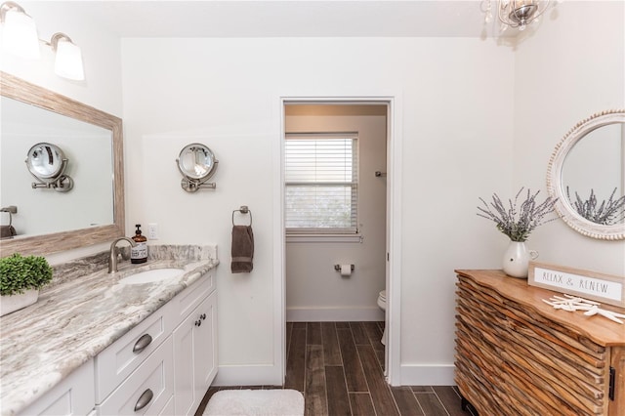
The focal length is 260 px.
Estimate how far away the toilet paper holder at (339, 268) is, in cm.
288.3
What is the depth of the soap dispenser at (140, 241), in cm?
176.3
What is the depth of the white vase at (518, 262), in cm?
149.3
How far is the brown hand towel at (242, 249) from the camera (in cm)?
177.5
